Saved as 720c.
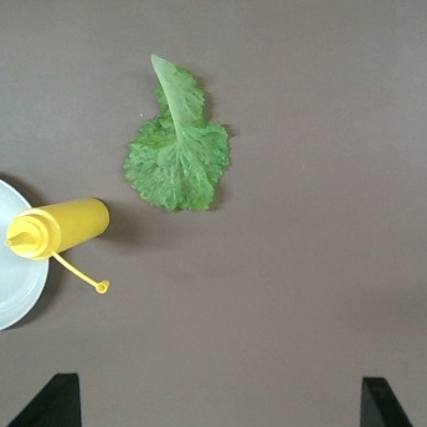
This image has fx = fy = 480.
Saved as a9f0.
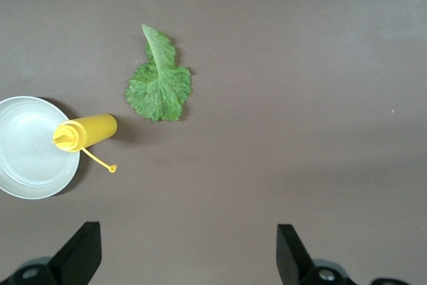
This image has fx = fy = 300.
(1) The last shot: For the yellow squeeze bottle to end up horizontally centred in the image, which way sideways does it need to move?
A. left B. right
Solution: B. right
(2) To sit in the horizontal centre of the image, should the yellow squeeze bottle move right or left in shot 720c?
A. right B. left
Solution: A. right
